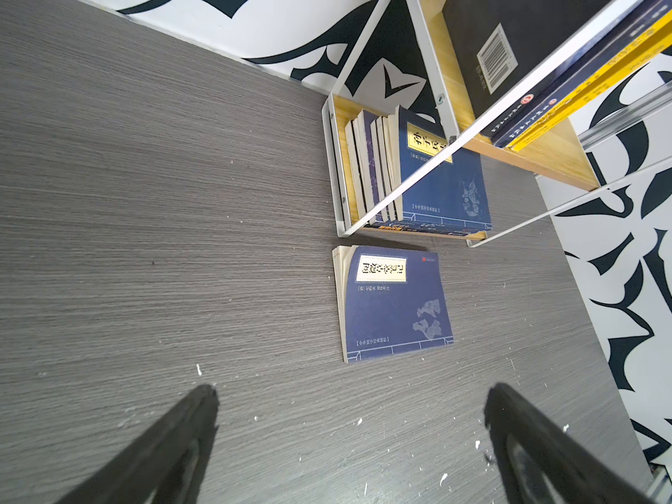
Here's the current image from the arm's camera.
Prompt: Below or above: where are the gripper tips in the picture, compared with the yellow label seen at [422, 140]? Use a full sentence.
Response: In the picture, the gripper tips are below the yellow label seen at [422, 140].

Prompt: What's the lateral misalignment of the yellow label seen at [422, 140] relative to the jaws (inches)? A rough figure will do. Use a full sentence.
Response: The arm's lateral step to align the jaws with the yellow label seen at [422, 140] is 4 inches right.

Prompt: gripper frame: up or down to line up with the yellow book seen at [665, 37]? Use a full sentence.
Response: To aim directly at the yellow book seen at [665, 37], the end effector must shift, in its own frame, up.

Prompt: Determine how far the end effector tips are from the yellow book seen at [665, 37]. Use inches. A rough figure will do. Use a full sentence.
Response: The Euclidean distance from the gripper fingertips to the yellow book seen at [665, 37] is 10 inches.

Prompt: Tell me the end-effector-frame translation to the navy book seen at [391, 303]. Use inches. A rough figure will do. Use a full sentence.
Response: Measured from the fingertips in the gripper frame, the navy book seen at [391, 303] lies 2 inches right, 6 inches down and 9 inches forward.

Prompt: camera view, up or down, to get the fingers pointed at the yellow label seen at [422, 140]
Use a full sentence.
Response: In the camera picture, the jaws need to travel toward the yellow label seen at [422, 140] by going up.

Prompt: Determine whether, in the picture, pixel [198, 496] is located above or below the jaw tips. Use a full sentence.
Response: Pixel [198, 496] appears below the jaw tips in the picture.

